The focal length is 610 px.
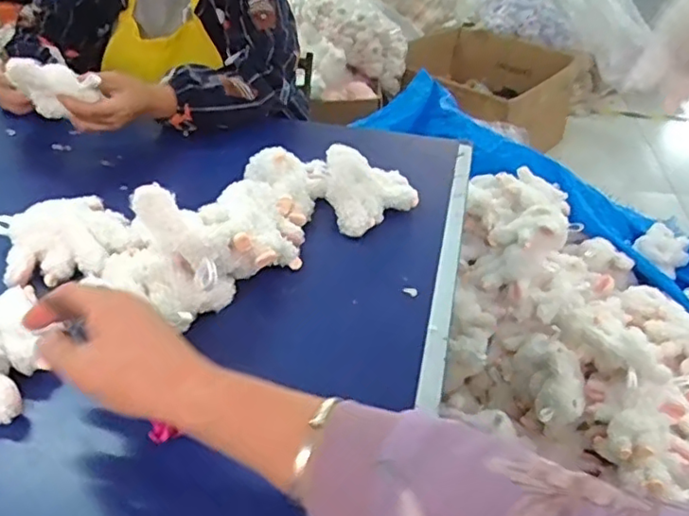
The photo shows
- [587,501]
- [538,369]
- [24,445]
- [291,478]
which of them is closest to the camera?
[587,501]

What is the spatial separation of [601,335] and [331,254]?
45.7 centimetres

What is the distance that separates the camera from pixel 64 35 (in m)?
0.989

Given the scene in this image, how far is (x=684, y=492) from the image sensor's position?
0.809 m

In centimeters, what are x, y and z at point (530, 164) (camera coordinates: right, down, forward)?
(37.8, -19.0, 124.0)

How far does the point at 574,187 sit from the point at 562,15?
1.181 metres

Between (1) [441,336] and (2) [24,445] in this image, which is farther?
(1) [441,336]

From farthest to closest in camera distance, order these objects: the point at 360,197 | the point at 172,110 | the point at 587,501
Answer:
the point at 172,110
the point at 360,197
the point at 587,501

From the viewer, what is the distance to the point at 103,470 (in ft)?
1.447

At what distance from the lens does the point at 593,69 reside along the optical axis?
2.231 metres

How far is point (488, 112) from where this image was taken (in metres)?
1.662

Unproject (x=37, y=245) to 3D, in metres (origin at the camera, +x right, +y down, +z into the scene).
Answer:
(-0.293, -0.012, 0.583)

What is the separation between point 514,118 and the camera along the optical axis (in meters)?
1.751

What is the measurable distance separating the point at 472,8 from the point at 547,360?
1572mm

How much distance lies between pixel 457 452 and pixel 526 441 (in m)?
0.614

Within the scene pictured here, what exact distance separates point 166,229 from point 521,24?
1942mm

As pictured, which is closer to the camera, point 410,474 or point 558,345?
point 410,474

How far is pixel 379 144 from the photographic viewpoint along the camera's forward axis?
2.800 ft

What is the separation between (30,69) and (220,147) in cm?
24.4

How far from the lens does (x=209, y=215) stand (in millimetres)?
577

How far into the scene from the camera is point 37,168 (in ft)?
2.619

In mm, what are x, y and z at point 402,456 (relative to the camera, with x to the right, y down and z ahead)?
(32, 109, 333)
